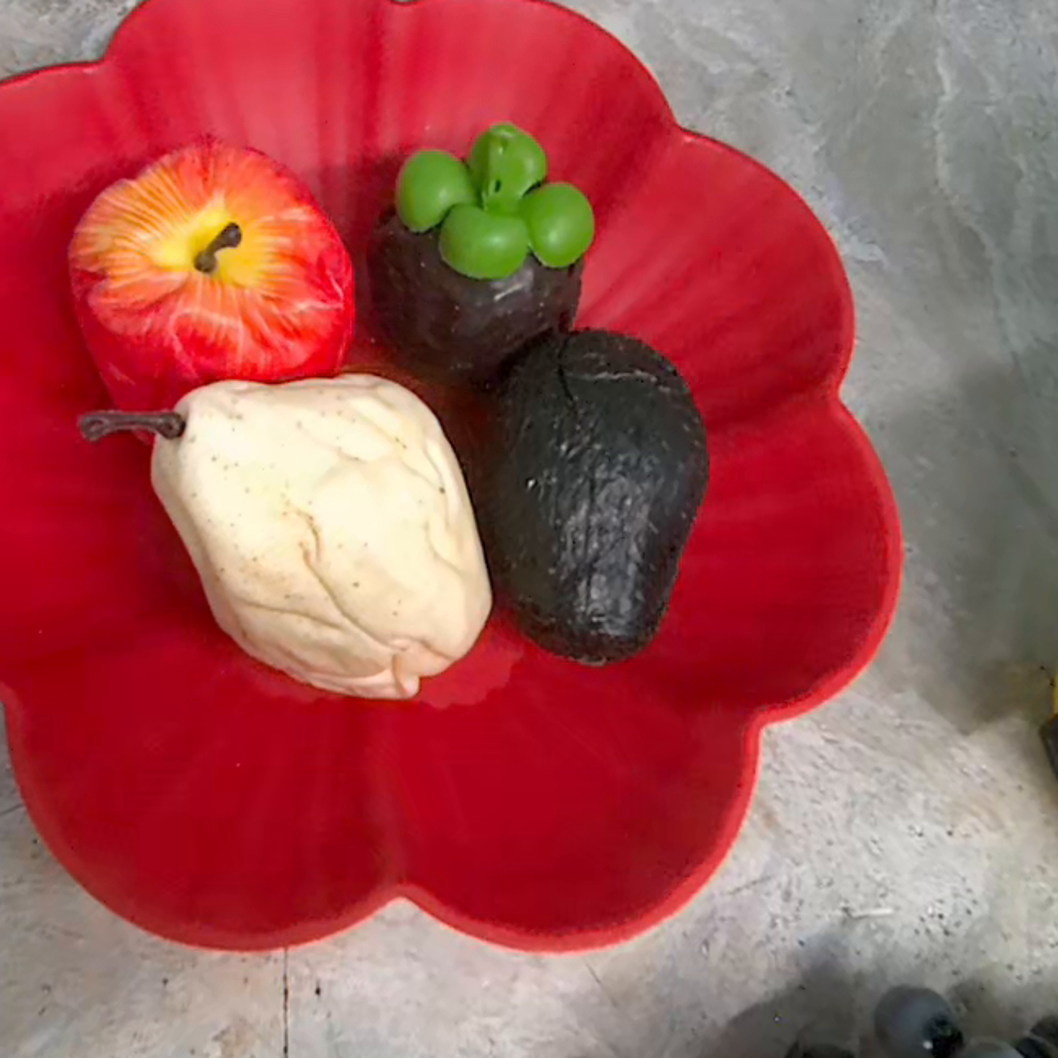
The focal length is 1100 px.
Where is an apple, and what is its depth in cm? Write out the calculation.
Pixel: (205, 254)
Endpoints: (74, 296), (342, 241)
Apparent size = √((342 - 74)² + (296 - 241)²) = 274 px
True size ≈ 6.2 cm
Depth = focal length × true size / apparent size = 1100 × 6.2 / 274 = 24.9 cm
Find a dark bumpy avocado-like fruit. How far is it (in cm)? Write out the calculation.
Pixel: (596, 485)
Endpoints: (555, 651), (624, 335)
Apparent size = √((624 - 555)² + (651 - 335)²) = 323 px
True size ≈ 7.4 cm
Depth = focal length × true size / apparent size = 1100 × 7.4 / 323 = 25.2 cm
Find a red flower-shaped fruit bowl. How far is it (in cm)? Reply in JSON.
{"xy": [541, 796], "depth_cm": 25.1}
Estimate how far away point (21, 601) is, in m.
0.244
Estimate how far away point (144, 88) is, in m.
0.299
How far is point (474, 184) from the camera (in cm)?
27.9
